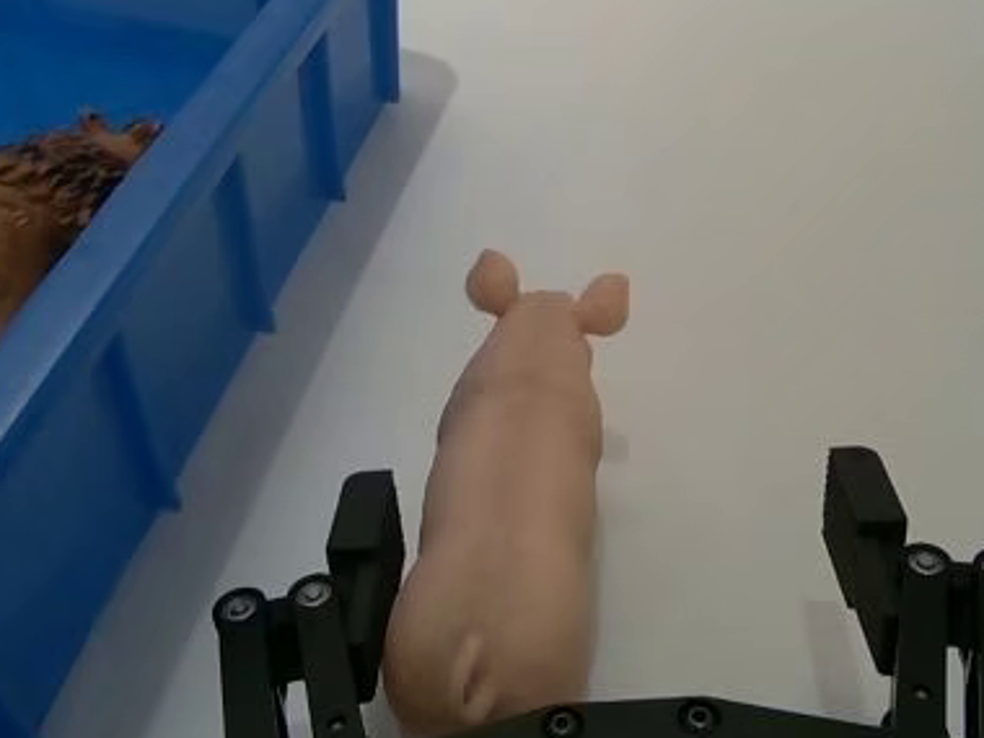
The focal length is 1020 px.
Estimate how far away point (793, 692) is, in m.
0.186
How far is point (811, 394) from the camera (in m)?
0.239
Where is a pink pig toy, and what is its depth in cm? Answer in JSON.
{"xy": [493, 617], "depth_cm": 15.3}
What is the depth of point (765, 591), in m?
0.200
